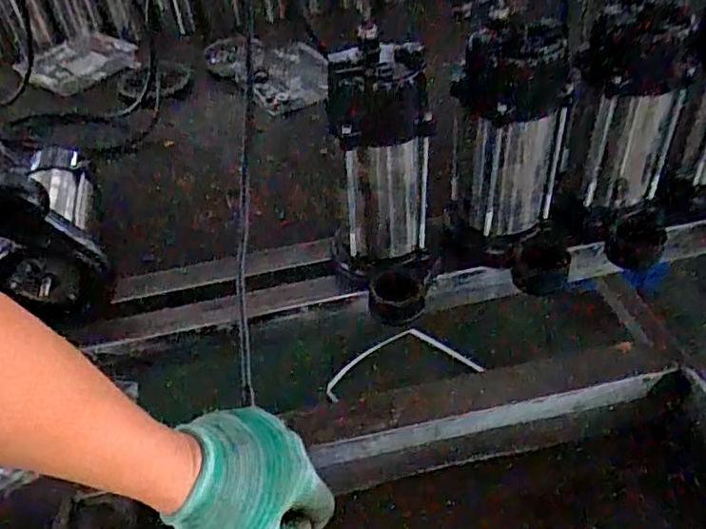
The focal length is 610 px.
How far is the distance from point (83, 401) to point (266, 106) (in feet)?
2.397

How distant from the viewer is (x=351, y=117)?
22.96 inches

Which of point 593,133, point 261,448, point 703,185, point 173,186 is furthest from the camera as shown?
point 173,186

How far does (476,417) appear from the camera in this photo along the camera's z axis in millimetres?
551

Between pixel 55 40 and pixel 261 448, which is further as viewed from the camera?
pixel 55 40

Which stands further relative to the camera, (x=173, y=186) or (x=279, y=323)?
(x=173, y=186)

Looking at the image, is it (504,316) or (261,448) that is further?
(504,316)

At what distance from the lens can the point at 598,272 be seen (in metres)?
0.711

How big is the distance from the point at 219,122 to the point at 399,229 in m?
0.615

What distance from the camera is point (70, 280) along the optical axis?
62.0 centimetres

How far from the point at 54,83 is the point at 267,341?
2.255ft

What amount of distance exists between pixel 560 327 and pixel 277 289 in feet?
1.139

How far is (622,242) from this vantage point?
0.702 metres

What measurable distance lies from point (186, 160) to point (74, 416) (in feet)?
2.046

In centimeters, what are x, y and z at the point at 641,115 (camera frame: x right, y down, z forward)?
(29.1, -15.0, 61.7)

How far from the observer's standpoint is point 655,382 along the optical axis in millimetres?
572

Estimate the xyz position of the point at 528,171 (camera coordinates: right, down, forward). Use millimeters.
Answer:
(176, -93, 612)

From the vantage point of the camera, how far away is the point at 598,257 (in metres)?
0.704

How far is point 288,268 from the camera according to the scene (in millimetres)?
696

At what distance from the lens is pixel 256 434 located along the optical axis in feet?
1.489

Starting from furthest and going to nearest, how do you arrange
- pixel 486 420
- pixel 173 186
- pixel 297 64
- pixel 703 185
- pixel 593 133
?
pixel 297 64 > pixel 173 186 > pixel 703 185 > pixel 593 133 > pixel 486 420

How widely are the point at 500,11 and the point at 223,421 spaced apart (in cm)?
44.4

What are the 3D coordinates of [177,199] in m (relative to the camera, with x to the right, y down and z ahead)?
(-0.259, -0.096, 0.902)
